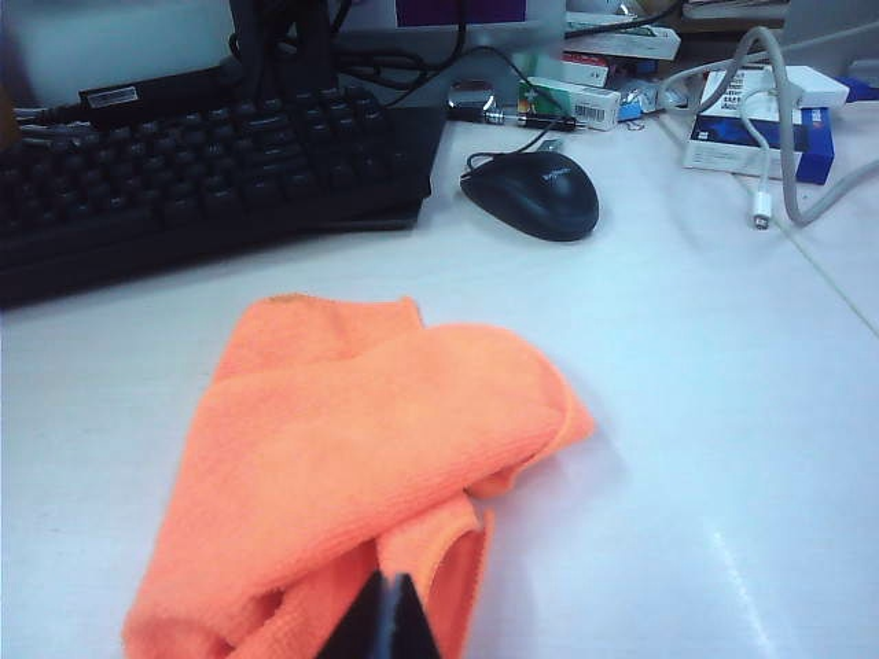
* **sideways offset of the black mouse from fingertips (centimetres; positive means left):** -5.9
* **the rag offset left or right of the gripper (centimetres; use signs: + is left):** 2.0
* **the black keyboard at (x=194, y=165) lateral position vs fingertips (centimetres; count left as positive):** 16.0
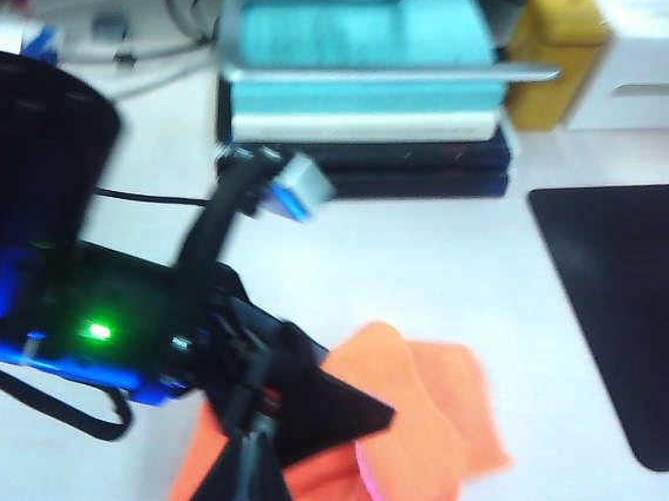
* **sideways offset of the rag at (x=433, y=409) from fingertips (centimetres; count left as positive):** -10.4
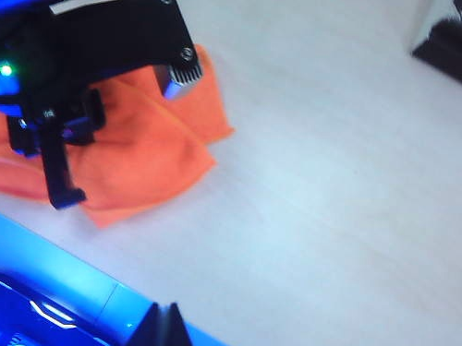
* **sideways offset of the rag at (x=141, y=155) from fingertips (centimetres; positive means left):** 4.4
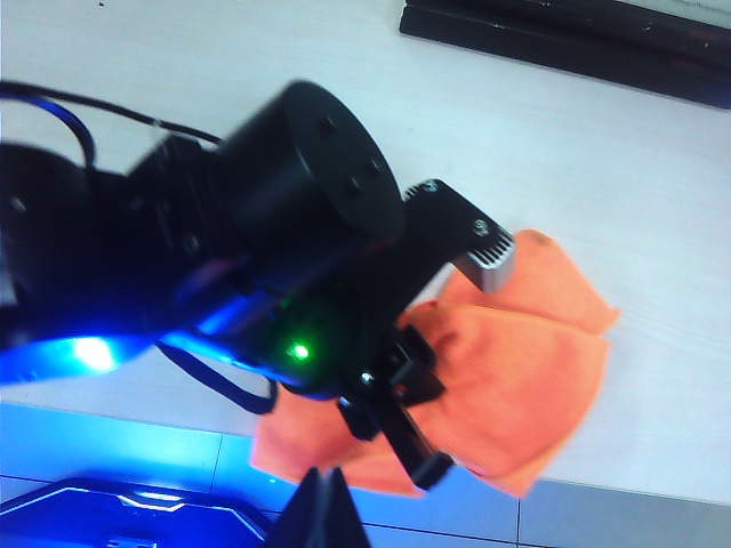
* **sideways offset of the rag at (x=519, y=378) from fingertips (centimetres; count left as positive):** -9.3
